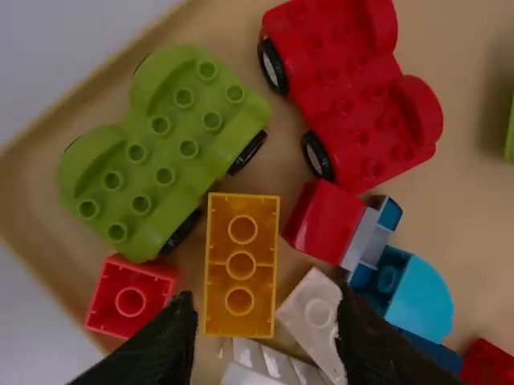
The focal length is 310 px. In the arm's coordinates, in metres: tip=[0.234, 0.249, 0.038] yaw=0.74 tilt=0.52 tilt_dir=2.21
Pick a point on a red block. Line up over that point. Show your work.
Red block: pixel (326, 220)
Going straight down, the gripper lands at: (259, 277)
Error right in the picture ≈ 0.031 m
Error up in the picture ≈ 0.026 m
Picture right, in the arm's axes = (cos(yaw), sin(yaw)) = (cos(0.74), sin(0.74)) = (0.738, 0.674)
Picture up, in the arm's axes = (-sin(yaw), cos(yaw)) = (-0.674, 0.738)
Move = error right * picture right + error up * picture up = 0.031 * (0.738, 0.674) + 0.026 * (-0.674, 0.738) = (0.005, 0.040) m
Target = tip + move = (0.234, 0.249) + (0.005, 0.040) = (0.239, 0.289) m
Length of the move = sqrt(0.005^2 + 0.040^2) = 0.040 m
Lined up before the move (within 0.02 m)? 0.040 >= 0.02, so no
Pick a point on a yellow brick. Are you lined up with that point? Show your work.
Yellow brick: pixel (242, 265)
Going straight down, the gripper lands at: (259, 277)
Error right in the picture ≈ -0.007 m
Error up in the picture ≈ 0.006 m
Picture right, in the arm's axes = (cos(yaw), sin(yaw)) = (cos(0.74), sin(0.74)) = (0.738, 0.674)
Picture up, in the arm's axes = (-sin(yaw), cos(yaw)) = (-0.674, 0.738)
Move = error right * picture right + error up * picture up = -0.007 * (0.738, 0.674) + 0.006 * (-0.674, 0.738) = (-0.009, 0.000) m
Target = tip + move = (0.234, 0.249) + (-0.009, 0.000) = (0.225, 0.249) m
Length of the move = sqrt((-0.009)^2 + 0.000^2) = 0.009 m
Lined up (within 0.02 m)? 0.009 < 0.02, so yes
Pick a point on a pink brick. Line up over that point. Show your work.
Pink brick: pixel (131, 296)
Going straight down, the gripper lands at: (259, 277)
Error right in the picture ≈ -0.058 m
Error up in the picture ≈ -0.009 m
Picture right, in the arm's axes = (cos(yaw), sin(yaw)) = (cos(0.74), sin(0.74)) = (0.738, 0.674)
Picture up, in the arm's axes = (-sin(yaw), cos(yaw)) = (-0.674, 0.738)
Move = error right * picture right + error up * picture up = -0.058 * (0.738, 0.674) + (-0.009) * (-0.674, 0.738) = (-0.037, -0.046) m
Target = tip + move = (0.234, 0.249) + (-0.037, -0.046) = (0.197, 0.203) m
Length of the move = sqrt((-0.037)^2 + (-0.046)^2) = 0.059 m
Lined up before the move (within 0.02 m)? 0.059 >= 0.02, so no
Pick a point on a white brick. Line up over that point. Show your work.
White brick: pixel (315, 313)
Going straight down, the gripper lands at: (259, 277)
Error right in the picture ≈ 0.026 m
Error up in the picture ≈ -0.017 m
Picture right, in the arm's axes = (cos(yaw), sin(yaw)) = (cos(0.74), sin(0.74)) = (0.738, 0.674)
Picture up, in the arm's axes = (-sin(yaw), cos(yaw)) = (-0.674, 0.738)
Move = error right * picture right + error up * picture up = 0.026 * (0.738, 0.674) + (-0.017) * (-0.674, 0.738) = (0.031, 0.005) m
Target = tip + move = (0.234, 0.249) + (0.031, 0.005) = (0.265, 0.254) m
Length of the move = sqrt(0.031^2 + 0.005^2) = 0.031 m
Lined up before the move (within 0.02 m)? 0.031 >= 0.02, so no
